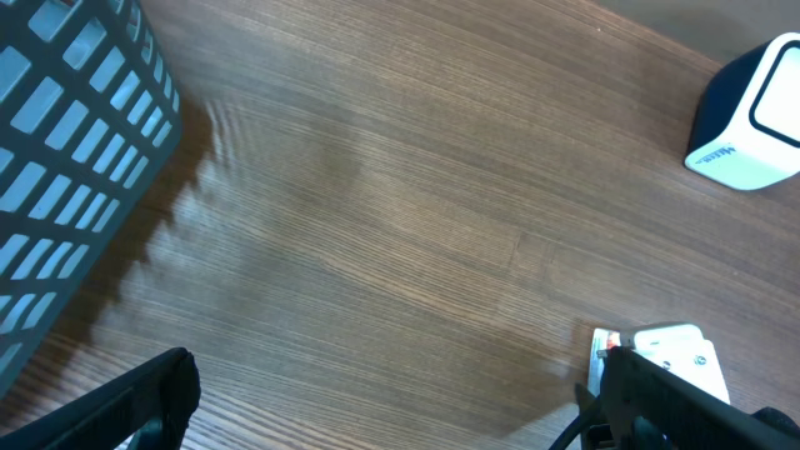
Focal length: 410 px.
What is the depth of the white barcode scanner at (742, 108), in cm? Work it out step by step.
True span ≈ 13.1 cm
Endpoints: (742, 56), (742, 189)
Span in the image = 189 - 56 = 133 px
Depth = focal length × true span / span in the image = 410 × 13.1 / 133 = 40.4 cm
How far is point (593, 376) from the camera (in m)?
0.364
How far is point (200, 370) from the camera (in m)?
0.320
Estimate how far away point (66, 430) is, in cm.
6.1
